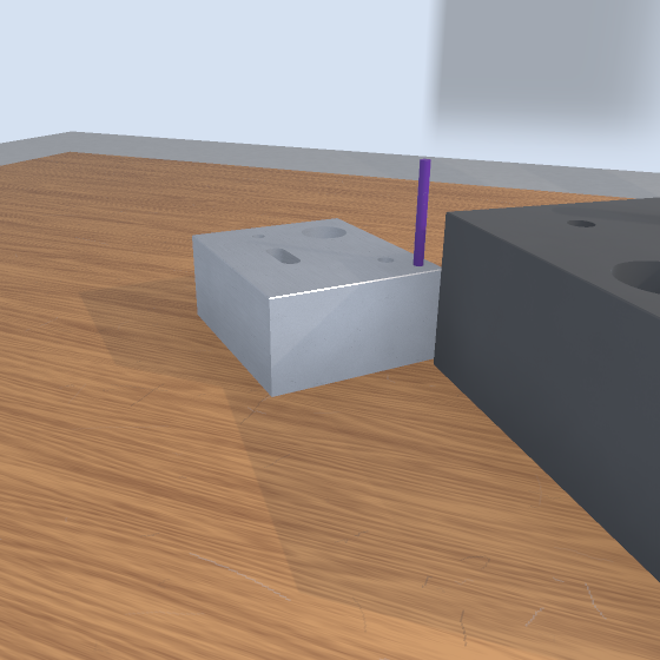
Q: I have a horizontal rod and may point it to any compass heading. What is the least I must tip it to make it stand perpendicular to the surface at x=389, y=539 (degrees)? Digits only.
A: 90
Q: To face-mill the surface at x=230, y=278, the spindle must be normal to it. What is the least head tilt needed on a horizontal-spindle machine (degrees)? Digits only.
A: 0
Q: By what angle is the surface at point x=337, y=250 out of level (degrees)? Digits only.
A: 0
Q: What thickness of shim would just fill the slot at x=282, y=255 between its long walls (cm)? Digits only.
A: 1.0
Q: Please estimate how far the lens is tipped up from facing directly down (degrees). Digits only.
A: 66
